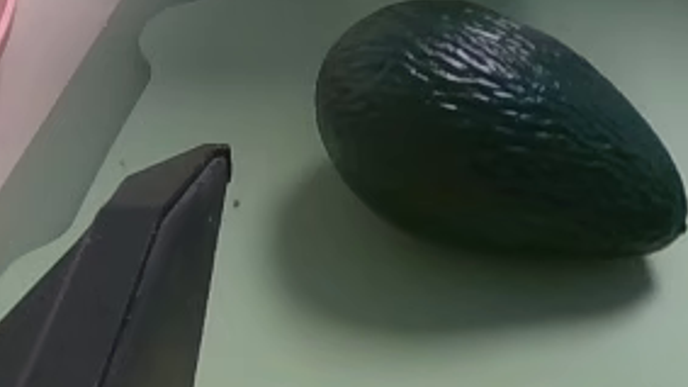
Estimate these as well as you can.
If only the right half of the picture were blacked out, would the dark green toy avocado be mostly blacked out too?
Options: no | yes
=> yes
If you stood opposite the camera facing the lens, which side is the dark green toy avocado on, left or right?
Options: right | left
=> left
